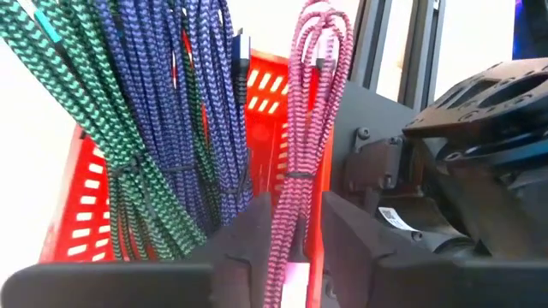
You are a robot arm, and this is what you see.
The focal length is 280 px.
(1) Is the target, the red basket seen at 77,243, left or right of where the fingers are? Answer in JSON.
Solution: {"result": "left"}
